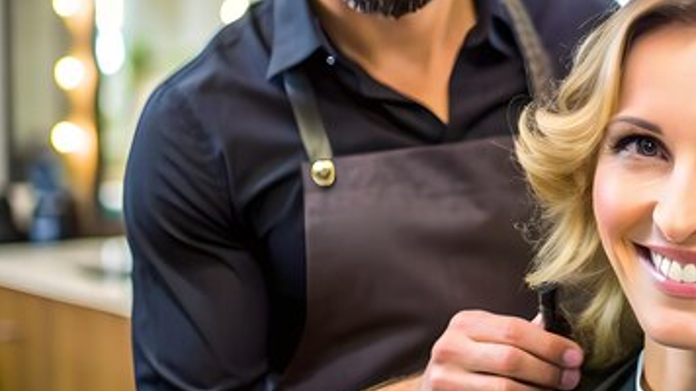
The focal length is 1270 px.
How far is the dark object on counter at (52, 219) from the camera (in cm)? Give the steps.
Edge pixels: (52, 188), (52, 242)
Real size ≈ 21.7 cm
Size in pixels = 242 - 188 = 54 px
Depth = focal length * real size / size in pixels = 1270 * 21.7 / 54 = 510.4 cm
